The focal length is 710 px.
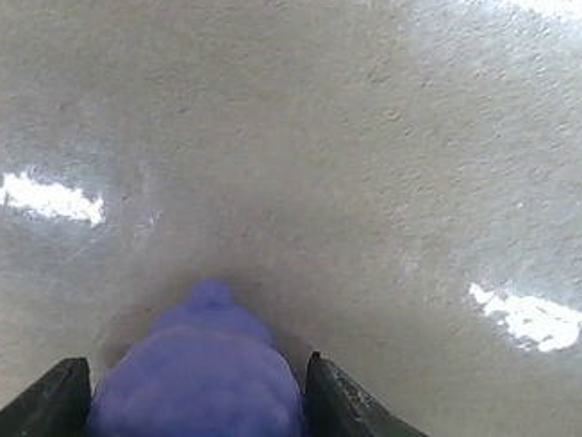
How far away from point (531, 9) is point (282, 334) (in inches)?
3.07

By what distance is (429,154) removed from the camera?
142 mm

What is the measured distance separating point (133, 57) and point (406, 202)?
0.061 metres

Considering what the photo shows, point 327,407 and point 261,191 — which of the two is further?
point 261,191

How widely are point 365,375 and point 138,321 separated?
0.168 ft

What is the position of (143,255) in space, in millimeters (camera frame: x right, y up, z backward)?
(-32, -8, -150)

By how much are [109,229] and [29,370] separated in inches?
1.62

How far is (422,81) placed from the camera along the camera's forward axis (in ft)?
0.457

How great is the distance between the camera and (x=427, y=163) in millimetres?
142

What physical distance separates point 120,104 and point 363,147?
4.9 cm

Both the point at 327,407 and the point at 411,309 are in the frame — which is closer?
the point at 327,407

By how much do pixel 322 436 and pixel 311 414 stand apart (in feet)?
0.041

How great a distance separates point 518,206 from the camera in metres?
0.143

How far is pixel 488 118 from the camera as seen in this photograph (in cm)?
14.0

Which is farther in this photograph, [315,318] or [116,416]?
[315,318]

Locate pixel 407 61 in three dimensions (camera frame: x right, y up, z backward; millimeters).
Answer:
(21, 29, -138)

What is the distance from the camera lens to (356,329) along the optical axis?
15.1 centimetres

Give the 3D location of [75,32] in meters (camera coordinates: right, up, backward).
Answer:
(-0.043, 0.037, -0.140)

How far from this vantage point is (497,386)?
0.498 feet

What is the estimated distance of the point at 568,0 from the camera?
0.135m

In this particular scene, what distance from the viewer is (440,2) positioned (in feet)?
0.446
